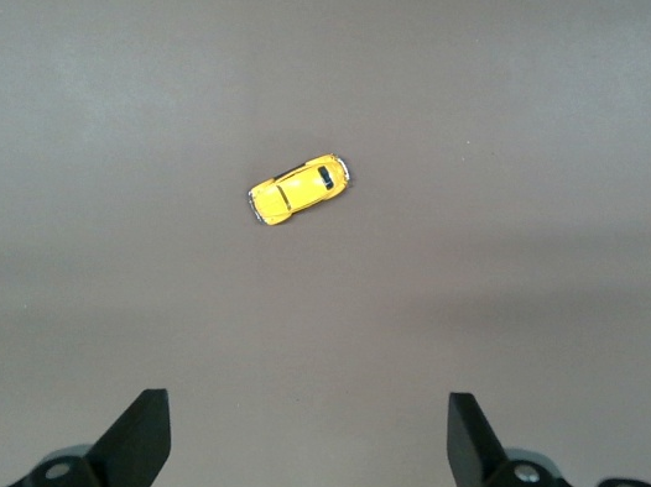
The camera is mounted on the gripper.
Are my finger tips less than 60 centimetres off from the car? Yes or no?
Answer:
Yes
